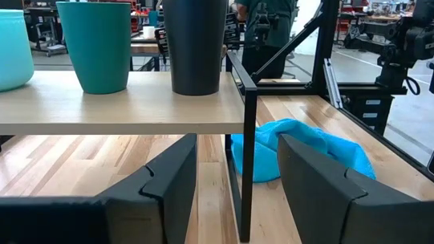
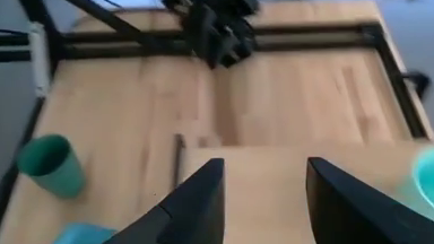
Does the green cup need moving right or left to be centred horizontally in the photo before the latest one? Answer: right
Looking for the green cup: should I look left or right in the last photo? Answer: left
